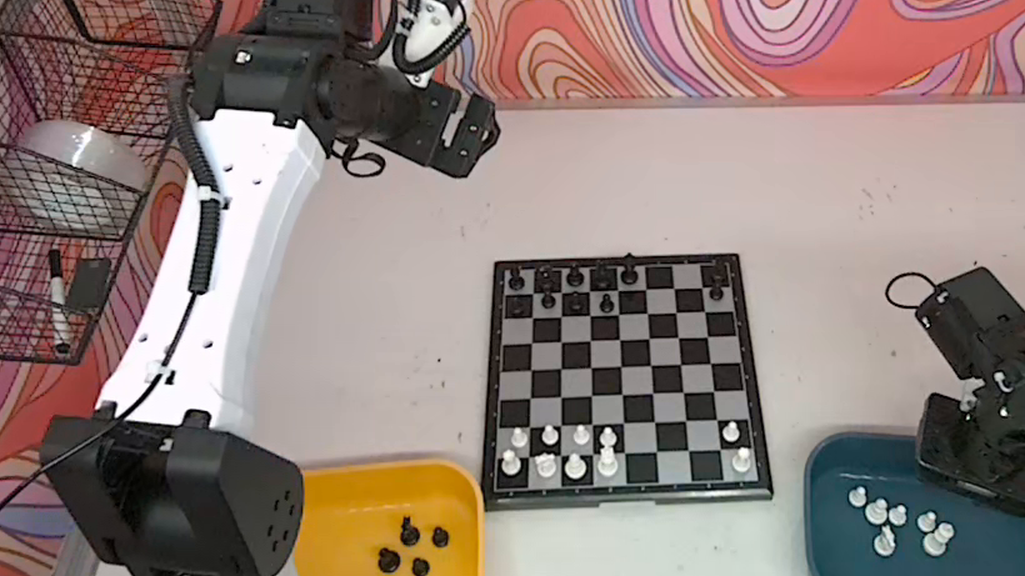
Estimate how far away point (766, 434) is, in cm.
92.7
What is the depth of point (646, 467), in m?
0.90
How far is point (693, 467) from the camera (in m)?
0.90
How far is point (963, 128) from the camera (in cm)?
128.0
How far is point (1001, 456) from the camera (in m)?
0.68
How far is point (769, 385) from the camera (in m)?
0.96
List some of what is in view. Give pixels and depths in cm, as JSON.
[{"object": "black white chess board", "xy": [613, 380], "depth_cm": 95.6}, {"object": "yellow plastic tray", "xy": [390, 561], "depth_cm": 84.2}]
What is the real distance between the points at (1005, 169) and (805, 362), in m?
0.43
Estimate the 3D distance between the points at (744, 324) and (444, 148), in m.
0.43
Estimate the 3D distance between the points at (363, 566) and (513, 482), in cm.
15.4
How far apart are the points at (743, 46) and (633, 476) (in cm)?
59.9
